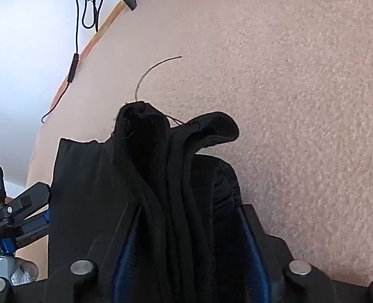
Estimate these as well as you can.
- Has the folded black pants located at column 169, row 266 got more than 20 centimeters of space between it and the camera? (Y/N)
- N
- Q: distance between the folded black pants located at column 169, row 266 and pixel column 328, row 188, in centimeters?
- My estimate is 6.9 centimeters.
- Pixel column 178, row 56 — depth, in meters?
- 0.245 meters, roughly.
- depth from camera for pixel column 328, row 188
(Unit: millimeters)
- Depth: 109 millimeters.
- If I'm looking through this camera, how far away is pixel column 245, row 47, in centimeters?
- Close to 17.8 centimeters.
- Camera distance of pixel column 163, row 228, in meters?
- Approximately 0.100 meters.
